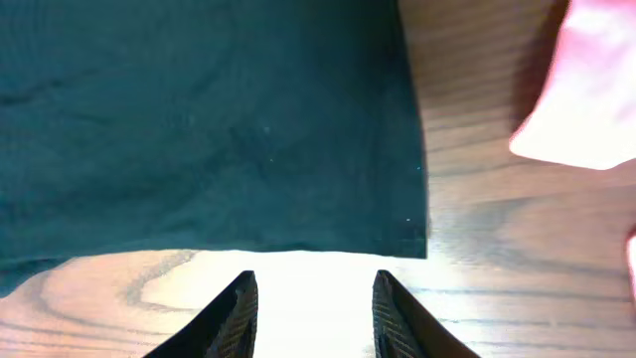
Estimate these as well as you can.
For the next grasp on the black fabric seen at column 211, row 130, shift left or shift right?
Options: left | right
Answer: left
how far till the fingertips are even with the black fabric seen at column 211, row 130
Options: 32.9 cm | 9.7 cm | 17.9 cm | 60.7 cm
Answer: 9.7 cm
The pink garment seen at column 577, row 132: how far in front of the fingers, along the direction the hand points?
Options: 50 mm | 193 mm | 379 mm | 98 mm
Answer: 50 mm
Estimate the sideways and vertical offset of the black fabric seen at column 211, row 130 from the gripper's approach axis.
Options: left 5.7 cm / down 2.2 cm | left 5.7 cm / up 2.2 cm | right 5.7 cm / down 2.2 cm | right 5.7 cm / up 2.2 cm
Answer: left 5.7 cm / up 2.2 cm
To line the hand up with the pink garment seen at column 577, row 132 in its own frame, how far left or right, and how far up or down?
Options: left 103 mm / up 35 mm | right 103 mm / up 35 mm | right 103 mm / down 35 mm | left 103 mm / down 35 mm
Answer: right 103 mm / up 35 mm
